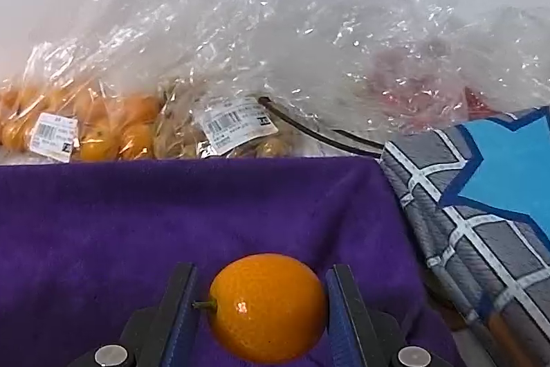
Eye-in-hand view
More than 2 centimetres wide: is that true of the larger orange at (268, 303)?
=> yes
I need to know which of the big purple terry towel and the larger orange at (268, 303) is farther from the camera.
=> the big purple terry towel
